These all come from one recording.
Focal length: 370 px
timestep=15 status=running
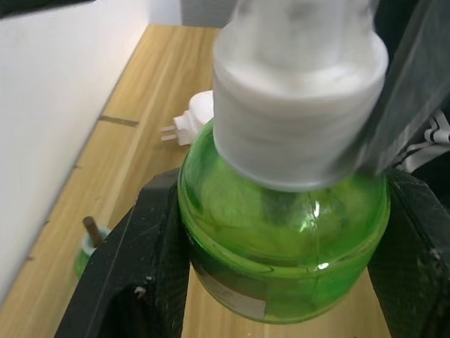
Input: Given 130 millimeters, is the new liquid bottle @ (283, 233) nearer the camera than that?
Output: yes
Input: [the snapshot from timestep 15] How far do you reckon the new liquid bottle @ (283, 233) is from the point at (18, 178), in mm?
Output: roughly 289 millimeters
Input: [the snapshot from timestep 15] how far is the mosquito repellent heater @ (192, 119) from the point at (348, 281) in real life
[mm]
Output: roughly 302 millimeters
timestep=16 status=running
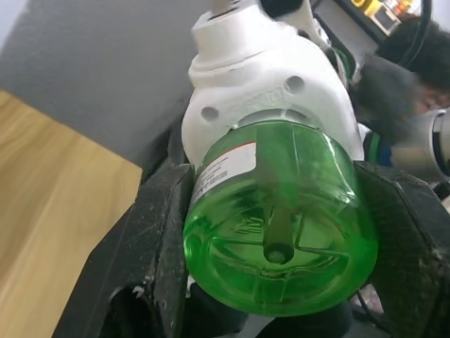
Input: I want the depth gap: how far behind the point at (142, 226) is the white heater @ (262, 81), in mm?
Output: roughly 48 millimeters
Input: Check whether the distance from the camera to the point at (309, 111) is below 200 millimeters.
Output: yes
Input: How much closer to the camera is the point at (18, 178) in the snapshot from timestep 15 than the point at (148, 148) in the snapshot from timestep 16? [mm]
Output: 641 millimeters
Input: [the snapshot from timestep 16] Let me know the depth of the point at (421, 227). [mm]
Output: roughly 64 millimeters
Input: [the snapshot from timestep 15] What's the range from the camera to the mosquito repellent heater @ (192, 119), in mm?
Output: roughly 358 millimeters
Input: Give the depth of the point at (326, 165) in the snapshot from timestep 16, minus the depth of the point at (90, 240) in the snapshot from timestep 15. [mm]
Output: -166 millimeters
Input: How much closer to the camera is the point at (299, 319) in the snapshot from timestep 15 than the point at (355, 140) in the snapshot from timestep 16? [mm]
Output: 45 millimeters
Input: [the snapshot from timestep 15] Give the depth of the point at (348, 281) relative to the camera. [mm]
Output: roughly 69 millimeters
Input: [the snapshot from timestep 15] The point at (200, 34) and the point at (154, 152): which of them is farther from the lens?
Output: the point at (200, 34)
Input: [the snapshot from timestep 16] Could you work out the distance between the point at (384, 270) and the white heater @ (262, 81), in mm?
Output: roughly 67 millimeters
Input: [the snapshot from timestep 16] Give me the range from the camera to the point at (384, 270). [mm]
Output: roughly 78 millimeters
